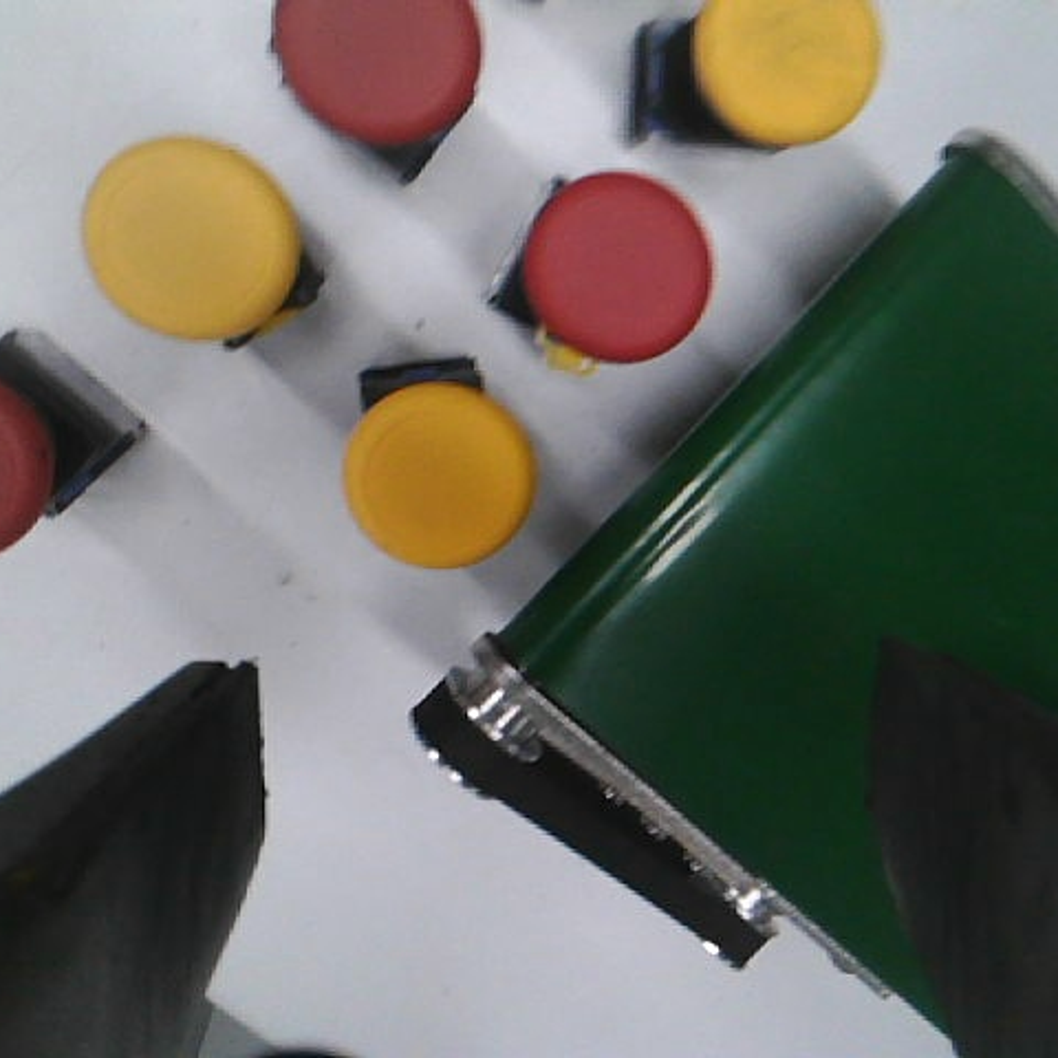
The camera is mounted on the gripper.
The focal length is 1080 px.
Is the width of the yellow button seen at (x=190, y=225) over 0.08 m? No
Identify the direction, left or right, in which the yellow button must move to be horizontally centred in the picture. Right
